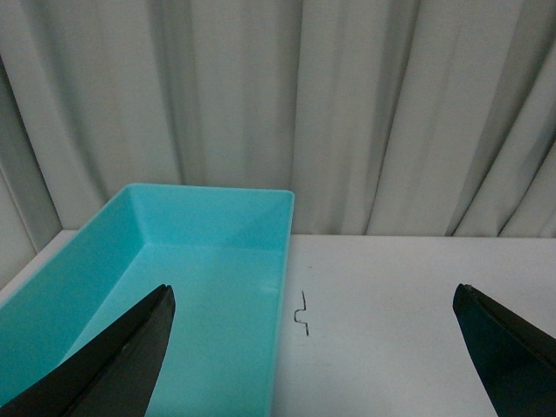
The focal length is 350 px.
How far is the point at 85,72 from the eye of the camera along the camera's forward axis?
45.0 cm

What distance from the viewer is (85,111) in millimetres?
480

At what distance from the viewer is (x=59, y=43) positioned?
429 mm

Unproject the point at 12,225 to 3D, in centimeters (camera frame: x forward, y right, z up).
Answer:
(48.9, -37.6, -2.5)

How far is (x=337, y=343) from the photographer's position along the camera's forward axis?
399 millimetres

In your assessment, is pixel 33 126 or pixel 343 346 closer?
pixel 343 346

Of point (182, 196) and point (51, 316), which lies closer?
point (51, 316)

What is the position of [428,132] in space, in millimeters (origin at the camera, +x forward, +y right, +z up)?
(466, 201, 101)

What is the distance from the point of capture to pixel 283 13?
40.3 cm

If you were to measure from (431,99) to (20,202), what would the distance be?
583 millimetres

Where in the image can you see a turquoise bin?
(217,221)

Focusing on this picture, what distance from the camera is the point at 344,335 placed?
40.9cm

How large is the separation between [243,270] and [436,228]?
12.87 inches

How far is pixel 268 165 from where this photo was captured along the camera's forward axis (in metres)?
0.52

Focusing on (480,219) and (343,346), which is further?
(480,219)

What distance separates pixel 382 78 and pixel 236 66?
184mm

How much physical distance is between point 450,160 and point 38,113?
570 millimetres

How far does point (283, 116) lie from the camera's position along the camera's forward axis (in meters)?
0.47
